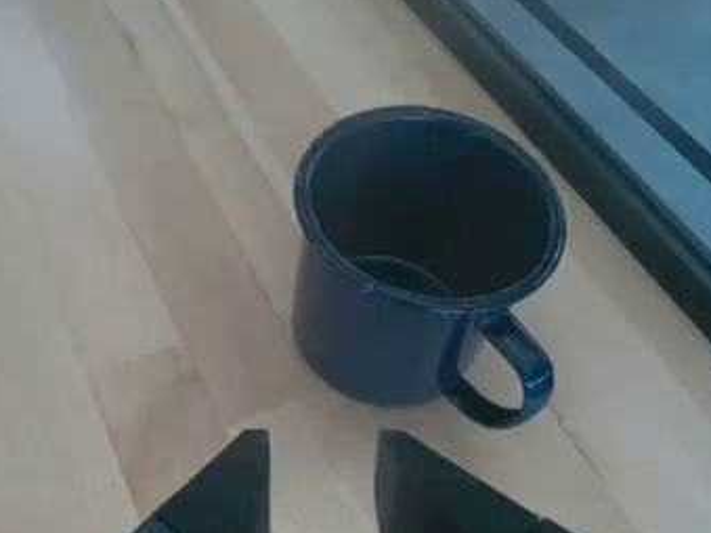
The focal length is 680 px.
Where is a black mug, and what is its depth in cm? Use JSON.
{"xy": [426, 236], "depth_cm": 32.3}
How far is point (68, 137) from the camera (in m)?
0.39
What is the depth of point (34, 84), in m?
0.41
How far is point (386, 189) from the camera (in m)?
0.31
